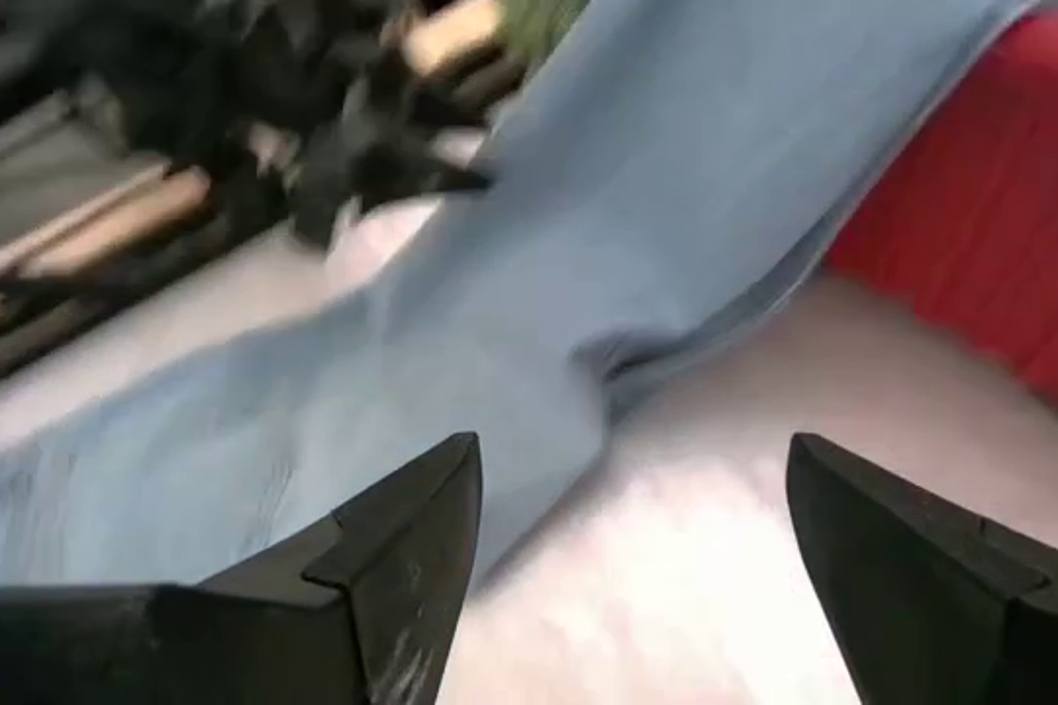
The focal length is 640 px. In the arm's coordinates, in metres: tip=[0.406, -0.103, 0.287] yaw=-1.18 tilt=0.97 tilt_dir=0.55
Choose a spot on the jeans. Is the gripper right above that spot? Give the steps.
Jeans: pixel (590, 235)
Where the gripper would land: (712, 679)
Gap right in the image ≈ -0.047 m
Gap up in the image ≈ 0.256 m
Image right, in the arm's axes = (cos(yaw), sin(yaw)) = (cos(-1.18), sin(-1.18)) = (0.381, -0.925)
Image up, in the arm's axes = (-sin(yaw), cos(yaw)) = (0.925, 0.381)
Move = gap right · image right + gap up · image up = -0.047 · (0.381, -0.925) + 0.256 · (0.925, 0.381) = (0.219, 0.141) m
Goal = tip + move = (0.406, -0.103) + (0.219, 0.141) = (0.625, 0.038) m
Distance to move = √(0.219² + 0.141²) = 0.260 m
Lined up (within 0.02 m)? 0.260 ≥ 0.02, so no
